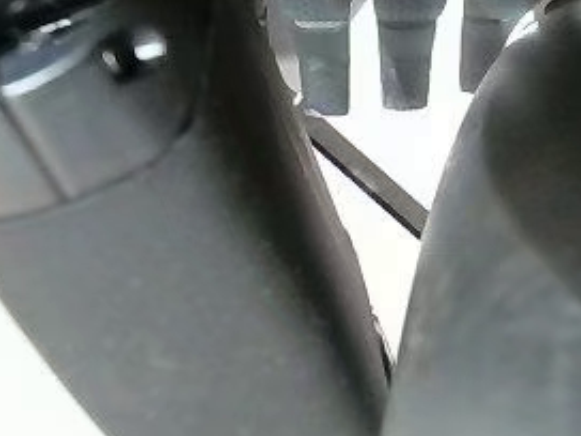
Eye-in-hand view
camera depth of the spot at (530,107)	9.6 cm
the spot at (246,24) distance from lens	6.2 cm
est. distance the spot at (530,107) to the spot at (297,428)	5.9 cm
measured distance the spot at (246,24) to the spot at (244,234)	2.0 cm
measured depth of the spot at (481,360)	7.1 cm
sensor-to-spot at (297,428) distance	7.7 cm
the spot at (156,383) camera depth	7.0 cm
